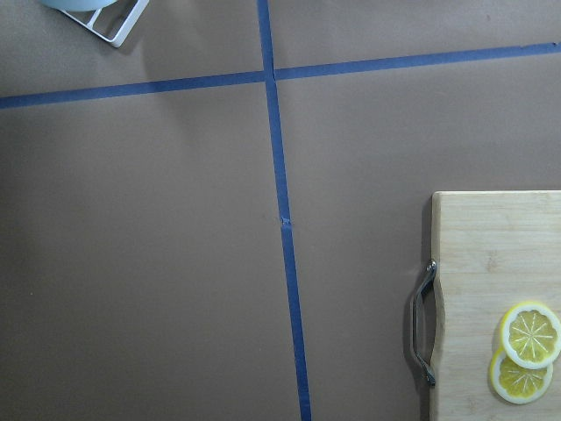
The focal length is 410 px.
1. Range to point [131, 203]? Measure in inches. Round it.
15 in.
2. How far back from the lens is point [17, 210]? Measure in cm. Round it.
The camera is 37 cm from point [17, 210].
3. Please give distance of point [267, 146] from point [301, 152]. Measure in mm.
I'd say 32 mm.
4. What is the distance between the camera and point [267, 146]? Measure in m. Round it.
Close to 0.37 m.
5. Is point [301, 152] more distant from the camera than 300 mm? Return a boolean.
true
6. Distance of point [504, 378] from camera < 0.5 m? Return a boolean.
true
